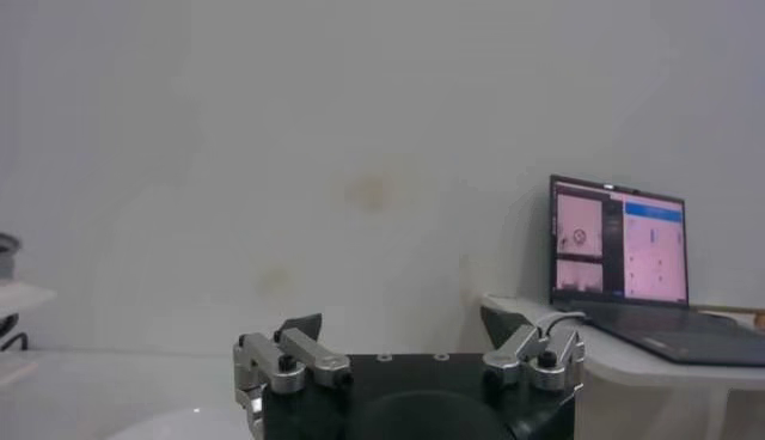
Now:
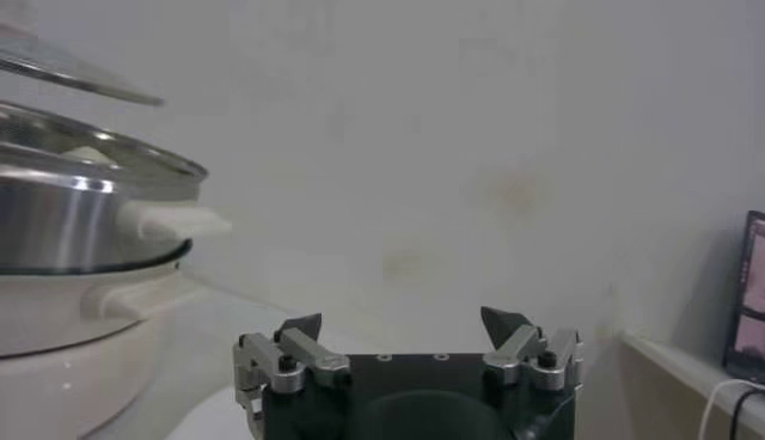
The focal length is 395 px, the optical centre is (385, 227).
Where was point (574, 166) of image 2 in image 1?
[409, 164]
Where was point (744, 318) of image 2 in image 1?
[559, 262]
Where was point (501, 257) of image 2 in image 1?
[364, 256]
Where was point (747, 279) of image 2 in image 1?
[557, 231]
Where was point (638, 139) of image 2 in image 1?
[457, 131]
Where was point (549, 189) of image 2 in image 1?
[392, 187]
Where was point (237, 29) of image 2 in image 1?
[44, 81]
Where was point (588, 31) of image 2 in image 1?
[396, 45]
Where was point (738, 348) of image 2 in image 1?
[559, 287]
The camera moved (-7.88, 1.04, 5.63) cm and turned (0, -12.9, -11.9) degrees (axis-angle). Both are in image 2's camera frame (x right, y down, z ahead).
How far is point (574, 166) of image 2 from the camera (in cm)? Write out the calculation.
In image 1: (409, 164)
Lens distortion: small
Corrected for the turn = (409, 164) rotated by (0, 12.9, 11.9) degrees = (514, 177)
Shift in x = 514 - 574 = -60 px
Pixels from centre = 514 - 385 = 129 px
Depth = (focal length * move right - pixels from centre * move ahead) / shift = (395 * (-7.88) - 129 * 5.63) / (-60) = (-3112.6 - 726.27) / (-60) = -3838.87 / (-60) = 64.0 cm
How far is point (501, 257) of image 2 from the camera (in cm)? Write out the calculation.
In image 1: (364, 256)
Lens distortion: small
Corrected for the turn = (364, 256) rotated by (0, 12.9, 11.9) degrees = (447, 261)
Shift in x = 447 - 501 = -54 px
Pixels from centre = 447 - 385 = 62 px
Depth = (focal length * move right - pixels from centre * move ahead) / shift = (395 * (-7.88) - 62 * 5.63) / (-54) = (-3112.6 - 349.06) / (-54) = -3461.66 / (-54) = 64.1 cm
